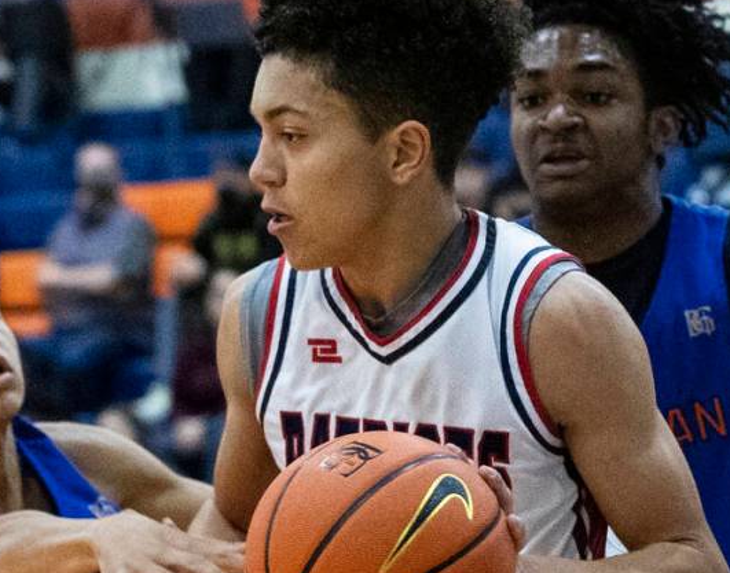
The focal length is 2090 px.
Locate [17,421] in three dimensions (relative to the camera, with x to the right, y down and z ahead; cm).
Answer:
(-71, 28, 428)

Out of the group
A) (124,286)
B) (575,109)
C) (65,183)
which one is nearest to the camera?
(575,109)

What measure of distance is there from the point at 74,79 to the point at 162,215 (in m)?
1.83

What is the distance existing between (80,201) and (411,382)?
26.5ft

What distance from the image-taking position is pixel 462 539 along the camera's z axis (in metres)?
2.74

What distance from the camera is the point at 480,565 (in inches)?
108

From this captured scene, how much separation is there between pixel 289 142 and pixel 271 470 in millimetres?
616

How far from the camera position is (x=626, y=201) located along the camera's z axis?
12.8 feet

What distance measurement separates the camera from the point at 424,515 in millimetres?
2753

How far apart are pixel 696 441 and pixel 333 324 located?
0.83 m

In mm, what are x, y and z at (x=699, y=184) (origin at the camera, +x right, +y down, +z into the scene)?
(1678, -511, 10539)

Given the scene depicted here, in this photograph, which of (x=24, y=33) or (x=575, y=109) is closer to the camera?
(x=575, y=109)

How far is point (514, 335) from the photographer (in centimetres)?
308

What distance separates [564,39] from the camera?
3974 millimetres

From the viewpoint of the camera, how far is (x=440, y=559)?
2.74 metres

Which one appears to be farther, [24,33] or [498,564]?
[24,33]

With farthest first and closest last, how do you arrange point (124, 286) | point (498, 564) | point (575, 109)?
point (124, 286)
point (575, 109)
point (498, 564)

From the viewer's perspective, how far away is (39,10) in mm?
13640

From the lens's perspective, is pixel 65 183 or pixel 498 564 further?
pixel 65 183

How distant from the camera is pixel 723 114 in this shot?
4.26m

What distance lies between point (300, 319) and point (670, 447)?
2.05 feet

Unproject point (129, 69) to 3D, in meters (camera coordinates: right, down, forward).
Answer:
(-1.61, -1.48, 14.44)

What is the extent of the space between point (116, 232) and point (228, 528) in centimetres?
732
